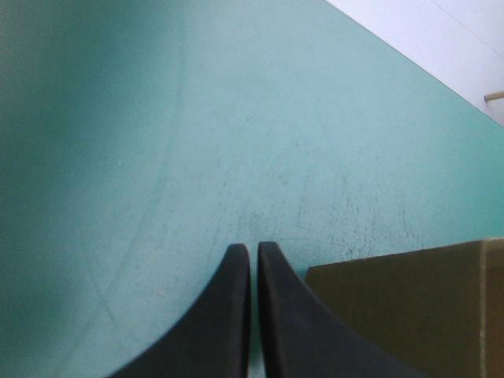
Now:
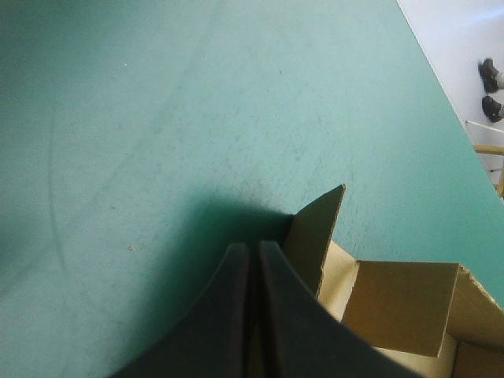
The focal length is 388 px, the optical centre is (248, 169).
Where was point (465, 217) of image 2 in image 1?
[489, 180]
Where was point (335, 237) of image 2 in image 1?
[342, 238]
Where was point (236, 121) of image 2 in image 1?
[220, 172]
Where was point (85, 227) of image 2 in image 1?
[120, 286]
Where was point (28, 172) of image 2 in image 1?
[72, 260]
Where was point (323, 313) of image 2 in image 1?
on the gripper
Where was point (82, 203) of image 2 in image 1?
[114, 270]
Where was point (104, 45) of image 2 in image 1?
[102, 154]
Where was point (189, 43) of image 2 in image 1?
[165, 128]
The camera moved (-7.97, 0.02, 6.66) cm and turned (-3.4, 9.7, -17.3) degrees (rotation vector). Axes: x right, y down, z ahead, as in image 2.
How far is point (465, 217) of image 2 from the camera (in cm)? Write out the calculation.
Match in image 1: (489, 180)
Lens distortion: small
Without the rotation = (489, 180) rotated by (3.4, -9.7, 17.3) degrees = (397, 213)
Shift in x = 397 - 465 = -68 px
Pixels from centre = 397 - 248 = 149 px
Depth = (focal length * move right - pixels from centre * move ahead) / shift = (388 * (-7.97) - 149 * 6.66) / (-68) = (-3092.36 - 992.34) / (-68) = -4084.7 / (-68) = 60.1 cm
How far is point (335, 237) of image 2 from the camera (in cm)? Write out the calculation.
Match in image 1: (342, 238)
Lens distortion: small
Without the rotation = (342, 238) rotated by (3.4, -9.7, 17.3) degrees = (255, 228)
Shift in x = 255 - 335 = -80 px
Pixels from centre = 255 - 248 = 7 px
Depth = (focal length * move right - pixels from centre * move ahead) / shift = (388 * (-7.97) - 7 * 6.66) / (-80) = (-3092.36 - 46.62) / (-80) = -3138.98 / (-80) = 39.2 cm
